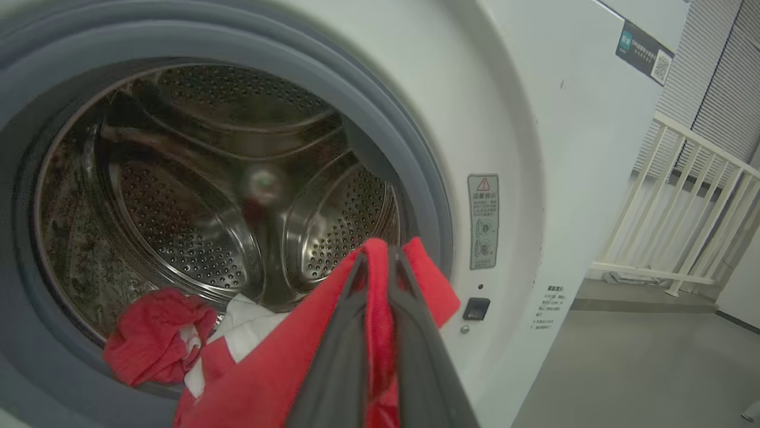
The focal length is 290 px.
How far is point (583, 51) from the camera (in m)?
0.191
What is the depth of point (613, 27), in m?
0.191
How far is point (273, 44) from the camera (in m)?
0.151
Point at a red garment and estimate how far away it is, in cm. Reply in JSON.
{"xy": [149, 354], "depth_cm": 26.6}
